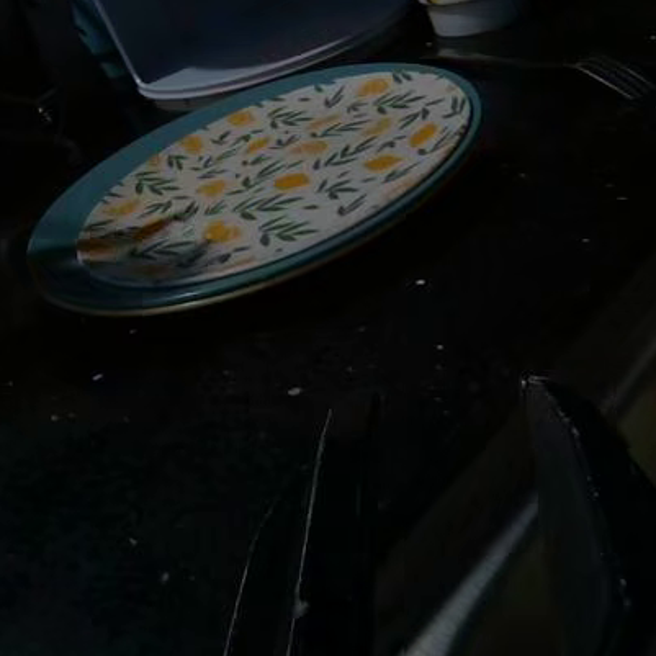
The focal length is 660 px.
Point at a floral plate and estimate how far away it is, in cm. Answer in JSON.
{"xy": [278, 177], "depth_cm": 31.5}
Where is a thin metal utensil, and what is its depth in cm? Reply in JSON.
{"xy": [602, 67], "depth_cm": 35.1}
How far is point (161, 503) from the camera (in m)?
0.179
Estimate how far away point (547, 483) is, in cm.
9.5
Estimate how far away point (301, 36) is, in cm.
47.6
